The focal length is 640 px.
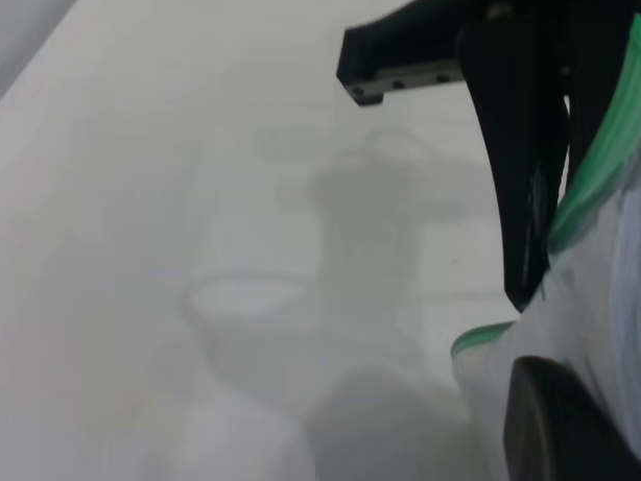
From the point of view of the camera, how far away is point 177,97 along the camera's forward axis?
0.40m

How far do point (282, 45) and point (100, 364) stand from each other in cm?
23.4

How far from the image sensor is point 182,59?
1.383 feet

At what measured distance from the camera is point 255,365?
0.29m

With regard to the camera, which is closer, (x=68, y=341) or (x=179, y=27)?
(x=68, y=341)

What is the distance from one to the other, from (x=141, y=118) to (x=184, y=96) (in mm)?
31

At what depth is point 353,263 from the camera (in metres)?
0.32

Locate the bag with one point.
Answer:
(583, 302)

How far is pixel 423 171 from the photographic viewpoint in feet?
1.16

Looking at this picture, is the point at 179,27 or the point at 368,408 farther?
the point at 179,27

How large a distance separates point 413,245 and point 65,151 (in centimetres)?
20.3

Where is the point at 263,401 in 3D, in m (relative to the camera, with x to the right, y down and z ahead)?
(-0.025, 0.071, 0.281)

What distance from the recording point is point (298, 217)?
0.34 meters

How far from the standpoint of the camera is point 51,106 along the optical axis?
0.39m

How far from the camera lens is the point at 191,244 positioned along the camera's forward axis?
1.102 ft

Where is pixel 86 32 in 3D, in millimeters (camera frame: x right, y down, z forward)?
(-158, -140, 438)

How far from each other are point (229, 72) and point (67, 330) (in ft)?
0.66
